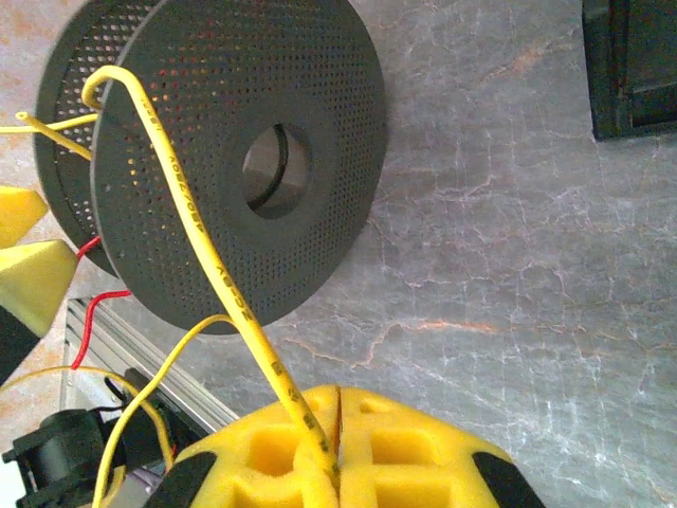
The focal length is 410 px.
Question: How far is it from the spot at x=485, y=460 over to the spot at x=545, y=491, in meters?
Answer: 0.245m

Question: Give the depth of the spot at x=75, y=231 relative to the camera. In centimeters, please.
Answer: 21.4cm

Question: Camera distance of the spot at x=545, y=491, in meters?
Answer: 0.251m

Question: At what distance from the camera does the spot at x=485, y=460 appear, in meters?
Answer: 0.062m

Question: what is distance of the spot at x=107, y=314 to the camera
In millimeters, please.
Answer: 598mm

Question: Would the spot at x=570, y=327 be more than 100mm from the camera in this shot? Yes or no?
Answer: Yes

